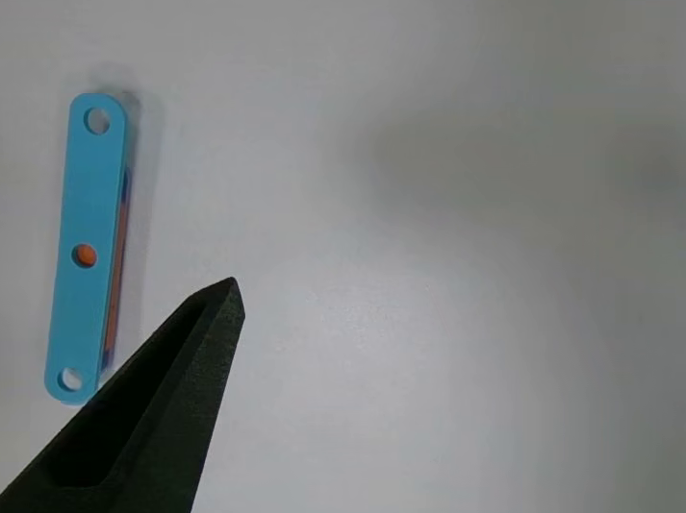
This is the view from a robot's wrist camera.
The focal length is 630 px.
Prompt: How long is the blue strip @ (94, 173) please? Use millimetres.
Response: Somewhere around 119 mm.

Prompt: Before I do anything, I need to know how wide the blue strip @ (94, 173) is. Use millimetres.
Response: That'd be about 21 mm.

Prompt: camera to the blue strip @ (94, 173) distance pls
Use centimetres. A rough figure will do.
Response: Approximately 23 cm.

